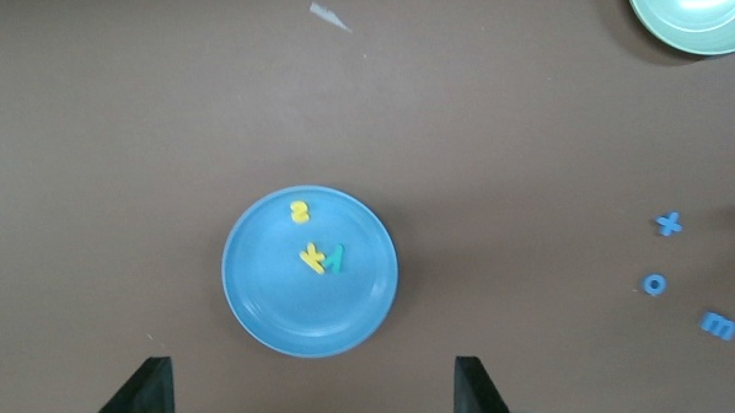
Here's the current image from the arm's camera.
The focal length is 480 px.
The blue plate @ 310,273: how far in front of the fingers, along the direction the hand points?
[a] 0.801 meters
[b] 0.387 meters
b

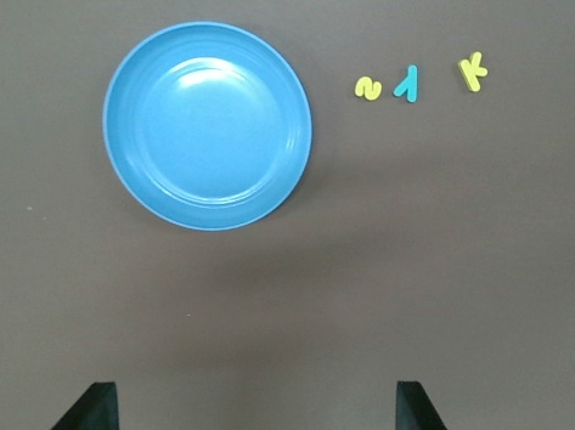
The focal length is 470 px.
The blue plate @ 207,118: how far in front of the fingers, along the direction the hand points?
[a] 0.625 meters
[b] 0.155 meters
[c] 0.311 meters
c

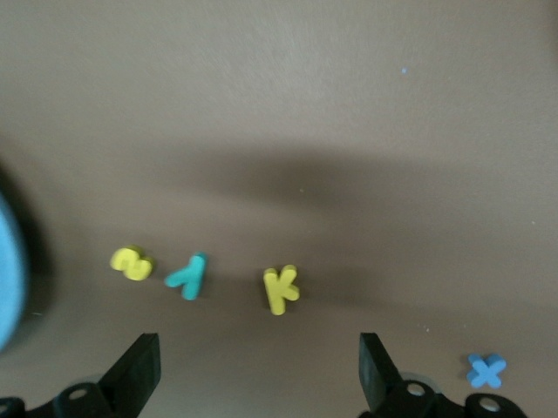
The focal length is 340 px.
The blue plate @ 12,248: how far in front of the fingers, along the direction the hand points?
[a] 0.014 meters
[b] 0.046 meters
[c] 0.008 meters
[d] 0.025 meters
b

